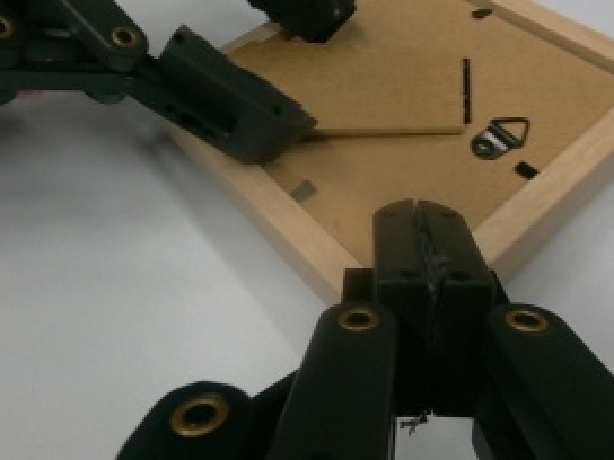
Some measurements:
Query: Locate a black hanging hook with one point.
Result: (x=502, y=138)
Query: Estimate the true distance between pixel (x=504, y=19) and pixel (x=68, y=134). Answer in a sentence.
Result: Pixel (x=68, y=134) lies at a distance from pixel (x=504, y=19) of about 6.8 in.
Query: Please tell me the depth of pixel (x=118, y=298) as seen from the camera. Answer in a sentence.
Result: In camera coordinates, pixel (x=118, y=298) has a depth of 6.3 in.
